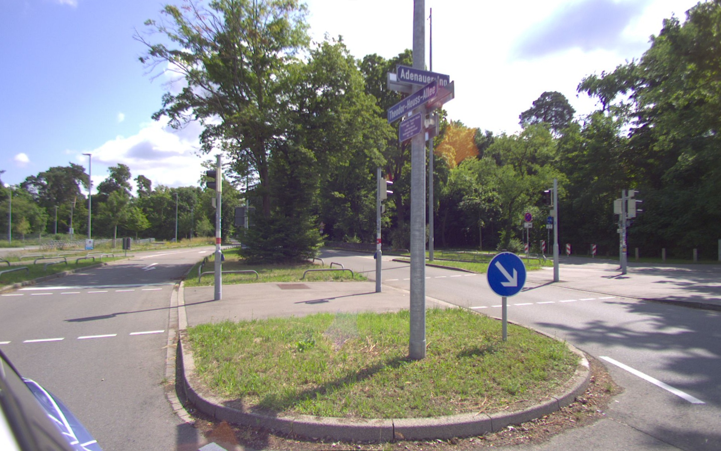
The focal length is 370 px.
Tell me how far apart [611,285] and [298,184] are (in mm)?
14216

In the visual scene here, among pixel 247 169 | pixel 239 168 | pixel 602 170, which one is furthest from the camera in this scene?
pixel 602 170

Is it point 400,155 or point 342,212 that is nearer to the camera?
point 400,155

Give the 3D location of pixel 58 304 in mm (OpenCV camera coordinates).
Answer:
(-7338, 1926, 9276)

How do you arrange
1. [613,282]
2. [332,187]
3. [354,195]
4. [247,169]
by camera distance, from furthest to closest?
1. [332,187]
2. [354,195]
3. [247,169]
4. [613,282]

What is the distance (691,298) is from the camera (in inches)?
360

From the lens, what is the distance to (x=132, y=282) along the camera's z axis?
14.2m

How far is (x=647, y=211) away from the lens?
1124 inches

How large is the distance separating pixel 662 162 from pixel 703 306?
35014 mm

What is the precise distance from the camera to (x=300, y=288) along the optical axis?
1180 cm

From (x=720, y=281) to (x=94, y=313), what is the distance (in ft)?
62.3

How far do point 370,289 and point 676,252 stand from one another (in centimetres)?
2701

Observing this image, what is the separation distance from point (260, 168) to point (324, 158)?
4958mm

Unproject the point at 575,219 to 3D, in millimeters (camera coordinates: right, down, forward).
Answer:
(20128, -421, 34151)

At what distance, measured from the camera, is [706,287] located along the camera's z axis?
1117 cm

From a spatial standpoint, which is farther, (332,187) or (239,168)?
(332,187)

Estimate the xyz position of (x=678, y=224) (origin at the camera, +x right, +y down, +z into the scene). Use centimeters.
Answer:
(2210, -1, 2563)

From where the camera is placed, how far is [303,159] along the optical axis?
17.4 meters

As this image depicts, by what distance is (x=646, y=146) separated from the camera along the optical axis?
34.3 meters

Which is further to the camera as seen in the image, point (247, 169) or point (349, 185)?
point (349, 185)

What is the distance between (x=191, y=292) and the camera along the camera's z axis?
1114cm

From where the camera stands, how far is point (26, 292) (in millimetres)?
11321

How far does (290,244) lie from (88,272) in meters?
9.40
